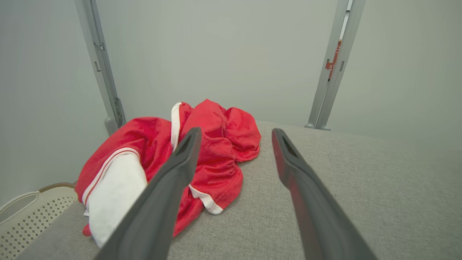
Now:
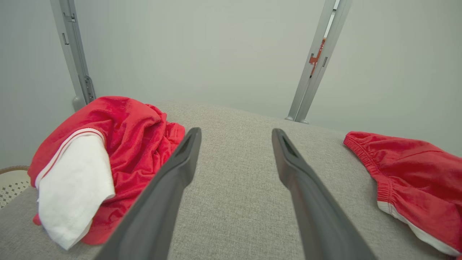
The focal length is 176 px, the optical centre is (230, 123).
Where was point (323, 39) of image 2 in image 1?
[339, 41]
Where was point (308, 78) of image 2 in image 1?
[326, 84]
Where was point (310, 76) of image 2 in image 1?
[328, 82]
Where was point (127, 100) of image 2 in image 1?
[157, 120]
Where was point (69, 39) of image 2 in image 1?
[100, 66]
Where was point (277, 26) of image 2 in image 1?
[290, 36]
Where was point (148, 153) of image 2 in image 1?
hidden
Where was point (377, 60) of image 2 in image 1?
[398, 60]
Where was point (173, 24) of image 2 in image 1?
[190, 44]
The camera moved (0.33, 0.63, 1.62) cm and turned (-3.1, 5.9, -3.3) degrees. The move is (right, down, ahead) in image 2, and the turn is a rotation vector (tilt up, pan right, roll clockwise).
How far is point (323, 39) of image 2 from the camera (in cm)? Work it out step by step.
Same point in image 1: (339, 41)
Lens distortion: small
Corrected for the turn = (339, 41) rotated by (3.1, -5.9, 3.3) degrees = (322, 40)
Parallax in x = 322 − 323 = -1 px, too small to triangulate
Depth ≈ 60.4 cm
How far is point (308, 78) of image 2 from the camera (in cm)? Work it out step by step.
Same point in image 1: (326, 84)
Lens distortion: small
Corrected for the turn = (326, 84) rotated by (3.1, -5.9, 3.3) degrees = (307, 81)
Parallax in y = 81 − 78 = 3 px, too small to triangulate
Depth ≈ 67.6 cm
